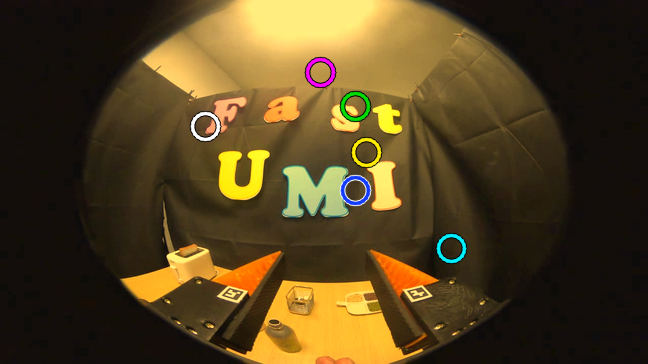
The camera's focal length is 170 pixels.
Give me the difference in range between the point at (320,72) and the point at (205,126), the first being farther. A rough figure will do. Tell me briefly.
Around 81 centimeters deeper.
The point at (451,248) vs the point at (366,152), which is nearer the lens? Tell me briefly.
The point at (451,248).
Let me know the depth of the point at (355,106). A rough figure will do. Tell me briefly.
It's roughly 97 centimeters from the lens.
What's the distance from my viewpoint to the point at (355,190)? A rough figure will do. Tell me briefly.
85 centimeters from the camera.
